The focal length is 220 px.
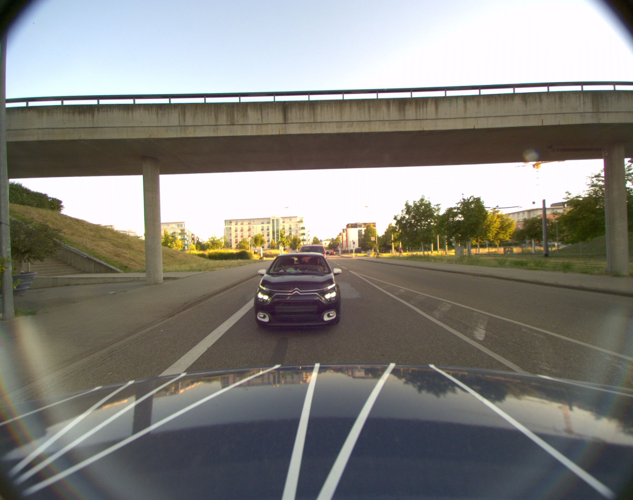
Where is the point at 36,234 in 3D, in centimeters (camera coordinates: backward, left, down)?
(-832, 1052, -66)

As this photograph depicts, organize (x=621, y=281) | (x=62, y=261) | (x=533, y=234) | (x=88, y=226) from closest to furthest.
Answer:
(x=621, y=281) < (x=62, y=261) < (x=88, y=226) < (x=533, y=234)

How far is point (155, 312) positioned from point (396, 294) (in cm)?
734

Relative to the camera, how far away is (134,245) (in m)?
22.1

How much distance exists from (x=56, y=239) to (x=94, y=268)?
6.67 m

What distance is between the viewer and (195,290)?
8.70 meters

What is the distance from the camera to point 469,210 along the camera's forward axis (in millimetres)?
20504

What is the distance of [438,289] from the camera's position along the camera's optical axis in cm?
873

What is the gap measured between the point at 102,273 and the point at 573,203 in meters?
41.3

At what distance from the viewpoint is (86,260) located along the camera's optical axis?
14407 millimetres

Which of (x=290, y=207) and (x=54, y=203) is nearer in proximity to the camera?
(x=54, y=203)

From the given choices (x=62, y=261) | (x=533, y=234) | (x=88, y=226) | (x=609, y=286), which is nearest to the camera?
(x=609, y=286)

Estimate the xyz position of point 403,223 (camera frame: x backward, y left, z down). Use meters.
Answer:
(-27.66, -10.70, -3.56)

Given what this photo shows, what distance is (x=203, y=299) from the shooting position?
710 cm

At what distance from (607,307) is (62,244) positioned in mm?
18596

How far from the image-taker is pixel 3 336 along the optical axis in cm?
439

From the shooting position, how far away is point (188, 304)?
6.51 metres

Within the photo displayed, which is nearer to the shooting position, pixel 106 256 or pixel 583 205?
pixel 106 256

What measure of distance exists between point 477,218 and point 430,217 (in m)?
7.92

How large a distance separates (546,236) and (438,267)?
16745 mm

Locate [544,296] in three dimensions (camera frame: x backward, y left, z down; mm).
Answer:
(-7318, -7457, 1444)

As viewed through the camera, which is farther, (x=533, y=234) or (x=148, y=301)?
(x=533, y=234)

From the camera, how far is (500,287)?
918cm
